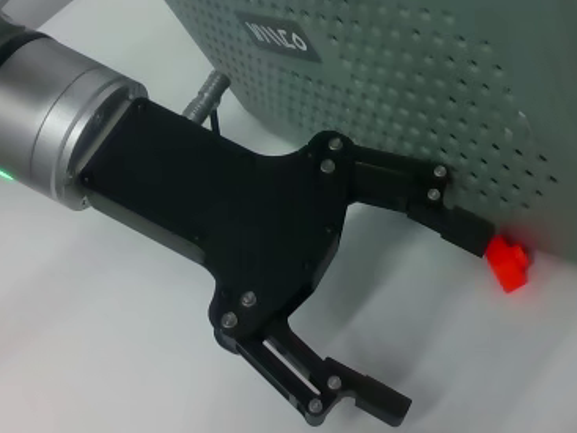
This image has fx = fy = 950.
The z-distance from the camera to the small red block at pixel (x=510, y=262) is 15 inches.
